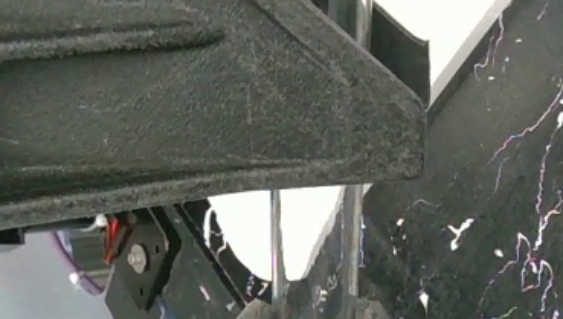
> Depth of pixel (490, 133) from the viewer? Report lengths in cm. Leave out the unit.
24.7
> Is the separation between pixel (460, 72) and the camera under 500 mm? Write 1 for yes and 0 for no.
1
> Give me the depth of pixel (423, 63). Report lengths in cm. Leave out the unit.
12.8
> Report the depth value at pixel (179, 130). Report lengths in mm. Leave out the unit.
104
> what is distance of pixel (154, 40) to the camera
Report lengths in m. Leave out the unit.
0.099
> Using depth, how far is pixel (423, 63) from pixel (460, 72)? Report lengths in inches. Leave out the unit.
5.4
